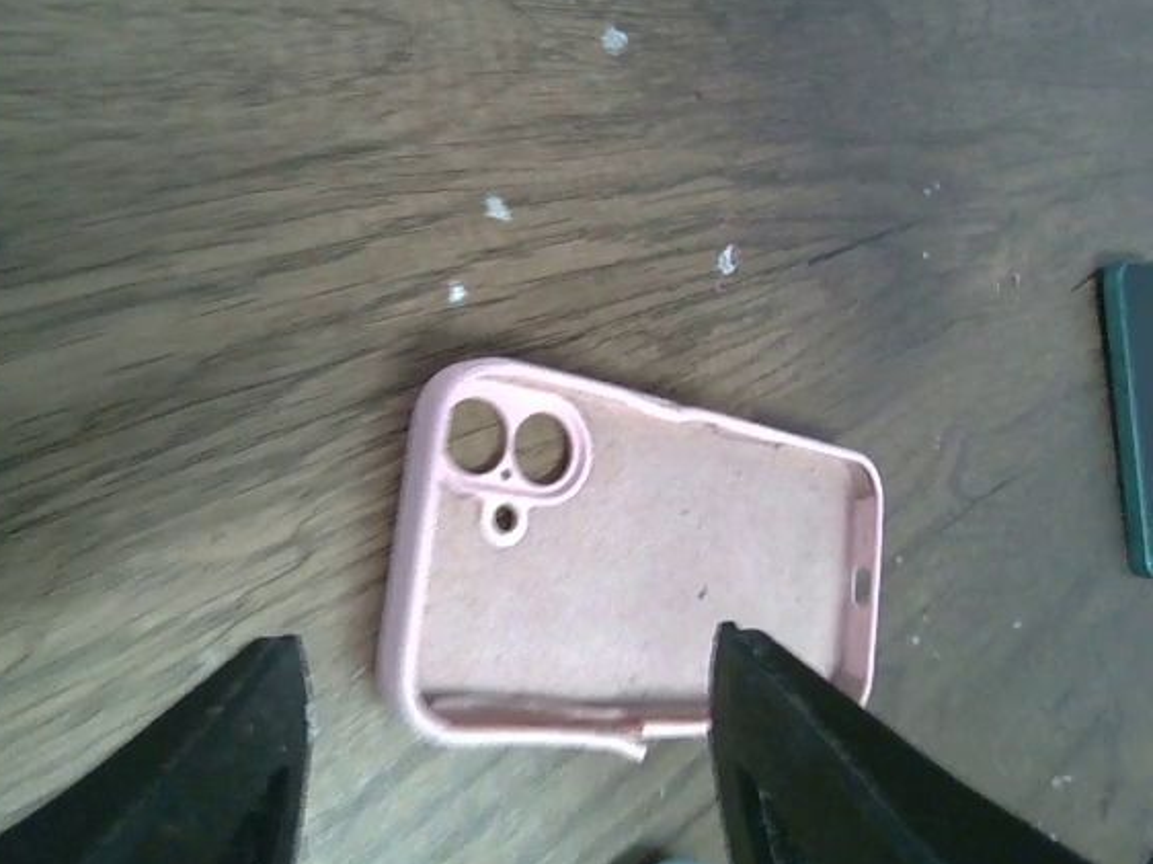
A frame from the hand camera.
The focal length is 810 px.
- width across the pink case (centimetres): 8.0
